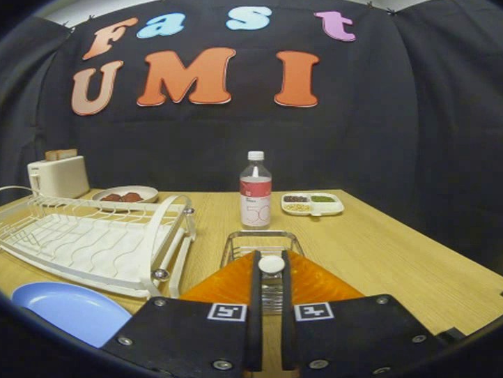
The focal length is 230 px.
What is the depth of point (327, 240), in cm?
39.8
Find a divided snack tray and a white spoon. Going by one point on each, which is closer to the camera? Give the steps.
Divided snack tray: pixel (311, 203), depth ≈ 58.9 cm
White spoon: pixel (271, 265), depth ≈ 11.6 cm
Comparison: 11.6 < 58.9
Closer: white spoon
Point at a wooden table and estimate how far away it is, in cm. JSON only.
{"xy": [398, 263], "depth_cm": 29.4}
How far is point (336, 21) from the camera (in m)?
0.69
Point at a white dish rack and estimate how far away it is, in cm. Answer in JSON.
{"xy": [91, 239], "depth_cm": 30.9}
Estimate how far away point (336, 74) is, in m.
0.75
